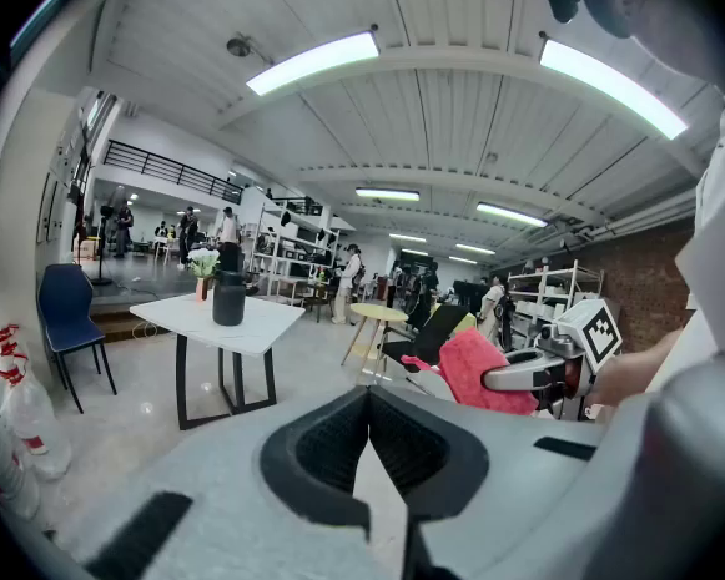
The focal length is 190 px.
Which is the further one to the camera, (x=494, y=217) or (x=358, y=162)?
(x=494, y=217)

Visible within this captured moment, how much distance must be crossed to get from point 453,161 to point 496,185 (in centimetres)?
80.6

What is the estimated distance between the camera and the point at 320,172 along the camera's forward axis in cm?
339.9

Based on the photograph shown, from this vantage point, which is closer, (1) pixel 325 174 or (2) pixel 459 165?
(2) pixel 459 165

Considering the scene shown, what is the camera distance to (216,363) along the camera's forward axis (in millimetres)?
1437

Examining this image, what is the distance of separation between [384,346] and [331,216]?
172.23 inches

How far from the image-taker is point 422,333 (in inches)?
54.99

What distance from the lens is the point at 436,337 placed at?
1.519 metres

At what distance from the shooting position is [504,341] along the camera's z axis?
254.4 cm

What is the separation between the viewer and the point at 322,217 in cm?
494.3

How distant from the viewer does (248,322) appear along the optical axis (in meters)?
0.795

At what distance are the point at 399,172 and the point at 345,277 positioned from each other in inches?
82.49

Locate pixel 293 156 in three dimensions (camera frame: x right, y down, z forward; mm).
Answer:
(-1275, -2482, 2968)

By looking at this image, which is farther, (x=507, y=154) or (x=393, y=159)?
(x=393, y=159)

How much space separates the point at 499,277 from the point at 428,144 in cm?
223.5

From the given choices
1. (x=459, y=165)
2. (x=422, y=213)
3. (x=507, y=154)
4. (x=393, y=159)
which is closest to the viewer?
(x=507, y=154)

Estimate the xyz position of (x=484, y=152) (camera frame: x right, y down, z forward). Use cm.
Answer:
(155.1, -176.6, 183.5)

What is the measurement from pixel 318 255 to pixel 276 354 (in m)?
3.028

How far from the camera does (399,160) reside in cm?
261.5

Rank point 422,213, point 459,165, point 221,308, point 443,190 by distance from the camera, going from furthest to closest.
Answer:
point 422,213
point 443,190
point 459,165
point 221,308

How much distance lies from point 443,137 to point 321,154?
2020mm

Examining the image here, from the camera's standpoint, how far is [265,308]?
1.061m

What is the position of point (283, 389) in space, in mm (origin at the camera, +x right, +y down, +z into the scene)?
(-669, 846, 1418)
